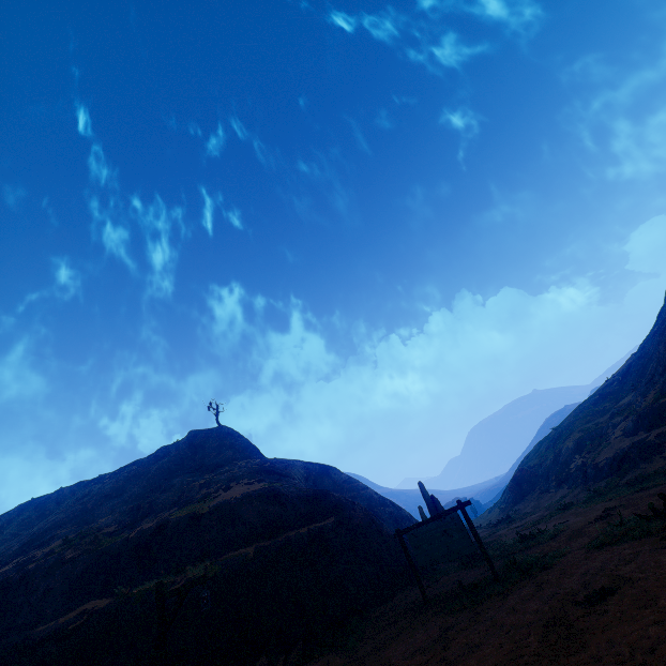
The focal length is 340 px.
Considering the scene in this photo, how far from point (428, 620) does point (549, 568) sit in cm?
355

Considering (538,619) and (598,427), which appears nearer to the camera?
(538,619)

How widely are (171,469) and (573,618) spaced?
38717mm

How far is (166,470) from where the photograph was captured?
1423 inches

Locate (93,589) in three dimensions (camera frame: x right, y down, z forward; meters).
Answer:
(-11.11, 11.91, 15.96)

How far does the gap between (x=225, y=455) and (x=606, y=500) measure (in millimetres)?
32718

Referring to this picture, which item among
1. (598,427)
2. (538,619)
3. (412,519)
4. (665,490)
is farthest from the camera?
(412,519)

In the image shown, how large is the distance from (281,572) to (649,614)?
11552mm

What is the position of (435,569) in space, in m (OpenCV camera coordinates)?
(4.98, 11.56, 16.78)

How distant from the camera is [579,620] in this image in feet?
17.9

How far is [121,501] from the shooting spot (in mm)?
31704

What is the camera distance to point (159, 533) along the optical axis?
58.2 ft

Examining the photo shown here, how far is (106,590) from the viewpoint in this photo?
1588 cm

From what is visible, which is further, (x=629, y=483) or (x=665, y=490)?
(x=629, y=483)

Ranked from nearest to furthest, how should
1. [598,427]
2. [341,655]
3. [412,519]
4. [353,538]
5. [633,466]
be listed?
[341,655] → [353,538] → [633,466] → [598,427] → [412,519]

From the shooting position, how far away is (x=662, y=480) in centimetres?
1495

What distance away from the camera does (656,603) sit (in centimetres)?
499

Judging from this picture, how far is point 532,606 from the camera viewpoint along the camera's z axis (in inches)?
275

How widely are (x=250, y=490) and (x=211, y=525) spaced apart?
10.1 ft

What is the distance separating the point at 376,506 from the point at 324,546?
22563 mm

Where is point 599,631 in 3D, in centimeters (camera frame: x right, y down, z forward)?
(379, 426, 489)

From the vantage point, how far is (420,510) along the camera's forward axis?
19238 millimetres

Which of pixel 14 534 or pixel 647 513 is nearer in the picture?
pixel 647 513
